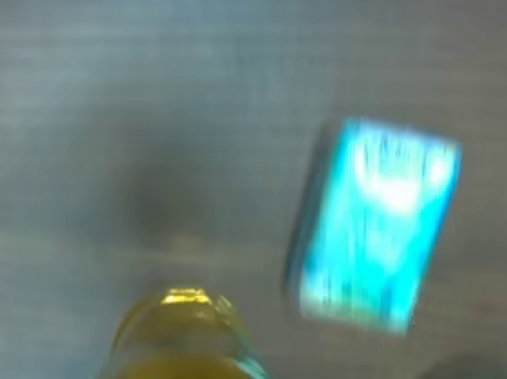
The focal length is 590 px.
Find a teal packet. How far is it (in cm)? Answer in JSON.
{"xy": [387, 166], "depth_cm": 23.4}
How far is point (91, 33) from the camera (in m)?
0.238
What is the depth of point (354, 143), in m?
0.234
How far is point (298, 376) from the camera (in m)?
0.275
